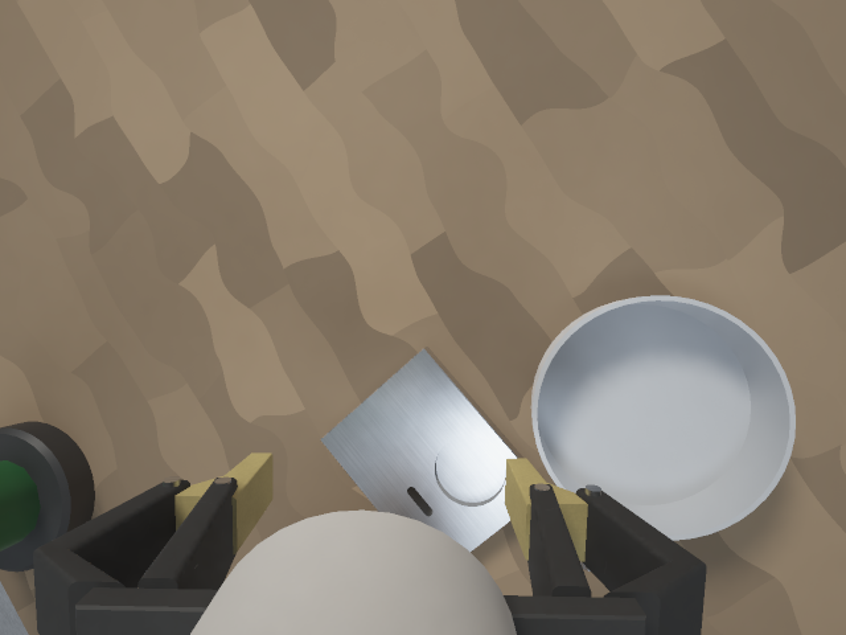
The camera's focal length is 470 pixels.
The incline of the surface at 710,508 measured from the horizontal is 88 degrees.
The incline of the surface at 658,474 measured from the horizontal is 0 degrees.
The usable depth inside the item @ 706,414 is 29 mm.
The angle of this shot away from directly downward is 10 degrees.
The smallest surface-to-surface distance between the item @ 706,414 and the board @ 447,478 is 10 mm.
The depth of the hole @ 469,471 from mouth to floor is 5 mm.
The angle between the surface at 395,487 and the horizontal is 0 degrees.
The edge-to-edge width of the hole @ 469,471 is 37 mm.
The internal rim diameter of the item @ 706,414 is 104 mm.
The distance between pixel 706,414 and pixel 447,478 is 134 mm.
